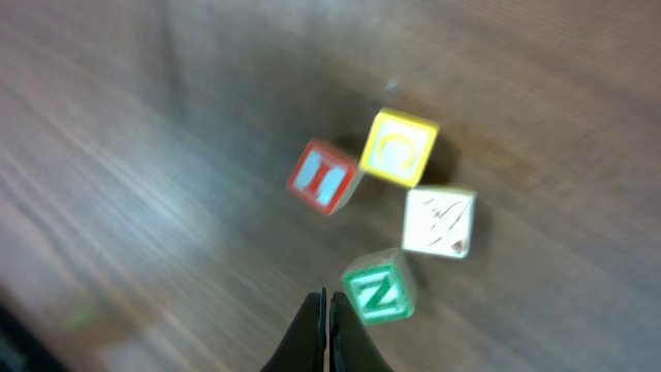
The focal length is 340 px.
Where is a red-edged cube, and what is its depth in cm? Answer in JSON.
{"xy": [326, 176], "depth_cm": 17.5}
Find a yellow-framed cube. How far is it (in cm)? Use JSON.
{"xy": [403, 133], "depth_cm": 16.0}
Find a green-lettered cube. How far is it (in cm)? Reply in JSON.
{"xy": [377, 278], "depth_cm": 17.3}
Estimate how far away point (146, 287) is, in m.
0.27
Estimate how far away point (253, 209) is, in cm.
22.7
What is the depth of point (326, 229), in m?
0.21
